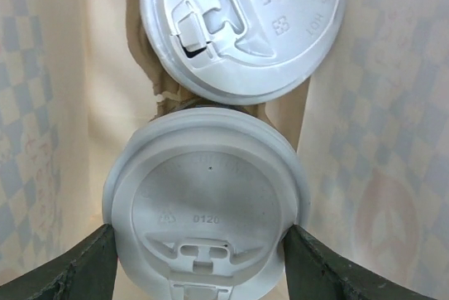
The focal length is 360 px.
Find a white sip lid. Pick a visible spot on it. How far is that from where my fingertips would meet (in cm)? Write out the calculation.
Where the fingertips would meet: at (201, 234), depth ≈ 14.9 cm
White sip lid: at (207, 195), depth ≈ 13.6 cm
Ahead = object depth - fingertip depth = 13.6 - 14.9 = -1.3 cm
Right of the fingertips ≈ 0.2 cm
Down from the fingertips ≈ -1.6 cm
Straight-line distance = √(ahead² + right² + down²) = √((-1.3)² + 0.2² + (-1.6)²) = 2.1 cm
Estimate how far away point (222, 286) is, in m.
0.15
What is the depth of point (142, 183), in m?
0.13
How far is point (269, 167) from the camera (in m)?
0.13
